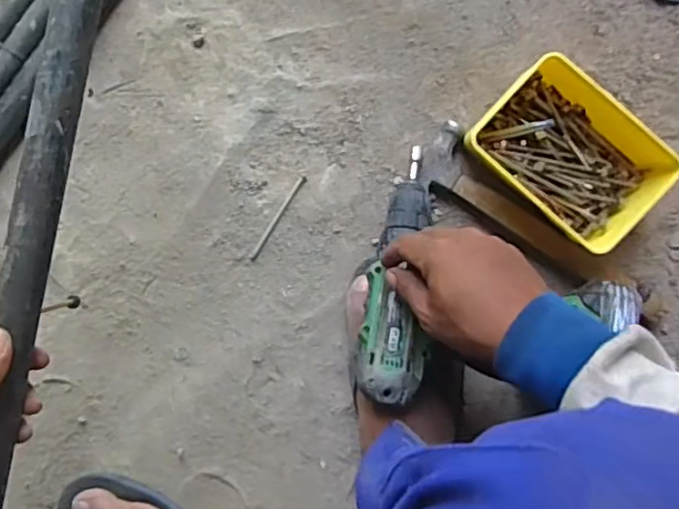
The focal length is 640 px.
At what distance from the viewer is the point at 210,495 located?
2.053 ft

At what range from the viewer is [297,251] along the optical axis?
638 mm

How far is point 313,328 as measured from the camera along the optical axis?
635 millimetres

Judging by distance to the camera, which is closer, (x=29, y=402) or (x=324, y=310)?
(x=29, y=402)

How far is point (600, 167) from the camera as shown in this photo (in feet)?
1.96

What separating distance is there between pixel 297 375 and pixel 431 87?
315 mm

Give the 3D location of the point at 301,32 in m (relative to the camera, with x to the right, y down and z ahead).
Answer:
(-0.041, -0.230, 0.634)

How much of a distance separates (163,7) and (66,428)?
435mm

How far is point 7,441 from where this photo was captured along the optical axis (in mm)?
410

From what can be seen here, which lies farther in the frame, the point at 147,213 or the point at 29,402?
the point at 147,213

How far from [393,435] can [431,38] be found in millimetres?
376

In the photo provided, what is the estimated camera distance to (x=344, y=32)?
0.64 metres

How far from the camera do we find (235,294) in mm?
634

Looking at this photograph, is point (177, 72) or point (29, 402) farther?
point (177, 72)

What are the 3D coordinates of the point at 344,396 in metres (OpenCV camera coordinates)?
(0.001, 0.134, 0.635)

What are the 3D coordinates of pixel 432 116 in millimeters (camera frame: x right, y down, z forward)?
(91, -141, 637)

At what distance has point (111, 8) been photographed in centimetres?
62.4

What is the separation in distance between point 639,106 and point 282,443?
0.48 metres

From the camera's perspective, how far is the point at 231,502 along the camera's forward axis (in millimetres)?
627

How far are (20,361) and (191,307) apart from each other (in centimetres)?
23.7

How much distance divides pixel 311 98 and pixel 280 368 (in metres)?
0.27
